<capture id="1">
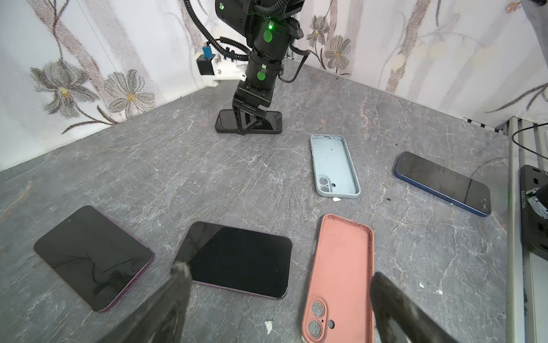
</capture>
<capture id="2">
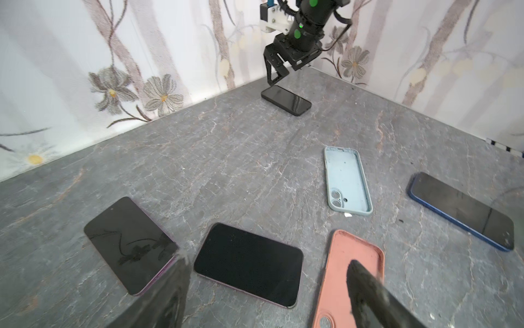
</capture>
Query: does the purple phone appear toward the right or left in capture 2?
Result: Left
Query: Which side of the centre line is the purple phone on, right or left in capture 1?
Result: Left
